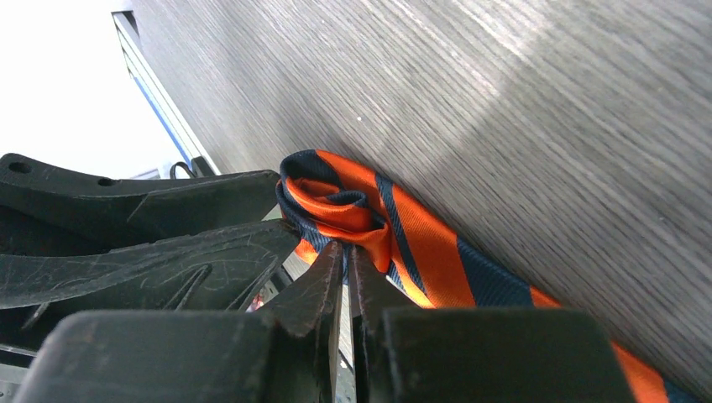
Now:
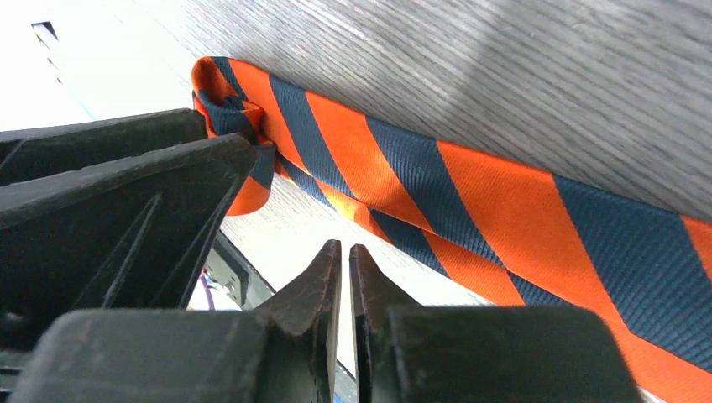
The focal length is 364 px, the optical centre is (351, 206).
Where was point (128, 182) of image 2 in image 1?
moved
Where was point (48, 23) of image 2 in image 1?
[128, 13]
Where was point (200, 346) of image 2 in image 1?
on the gripper
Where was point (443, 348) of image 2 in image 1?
on the gripper
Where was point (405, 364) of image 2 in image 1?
on the gripper
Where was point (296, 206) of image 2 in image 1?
hidden
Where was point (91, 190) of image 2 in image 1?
moved
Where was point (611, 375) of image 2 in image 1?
on the gripper
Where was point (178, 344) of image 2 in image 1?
on the gripper
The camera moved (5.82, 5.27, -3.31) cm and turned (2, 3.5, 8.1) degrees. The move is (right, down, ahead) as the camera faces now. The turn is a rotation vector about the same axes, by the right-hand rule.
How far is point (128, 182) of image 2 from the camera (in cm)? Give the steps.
Same point in image 1: it moved, so can't triangulate
Depth by eye ~ 10.4 cm
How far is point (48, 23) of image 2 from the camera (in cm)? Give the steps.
Same point in image 1: (128, 13)
Lens distortion: small
Without the rotation = (128, 13) rotated by (-2, -3.5, -8.1) degrees = (75, 57)
Disparity in y = 57 - 23 = 34 px
Pixels from centre = 57 - 206 = -149 px
Depth = (focal length * move down - pixels from centre * move ahead) / disparity = (364 * 5.27 - (-149) * (-3.31)) / 34 = (1918.28 - 493.19) / 34 = 1425.09 / 34 = 41.9 cm
